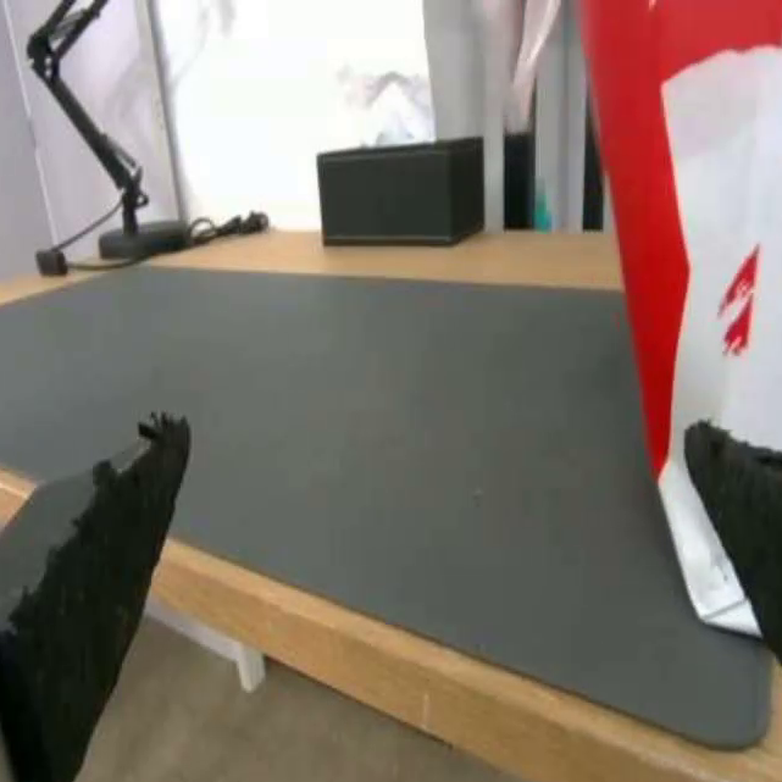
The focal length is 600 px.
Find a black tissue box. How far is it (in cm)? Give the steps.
Location: (415, 193)
Edges: (321, 201), (482, 189)
Span in the image = √((482 - 321)² + (201 - 189)²) = 161 px
Real span ≈ 22.6 cm
Depth = focal length · real span / span in the image = 600 · 22.6 / 161 = 84.2 cm
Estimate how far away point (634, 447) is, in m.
0.328
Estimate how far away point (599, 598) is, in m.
0.238
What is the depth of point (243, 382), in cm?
45.5
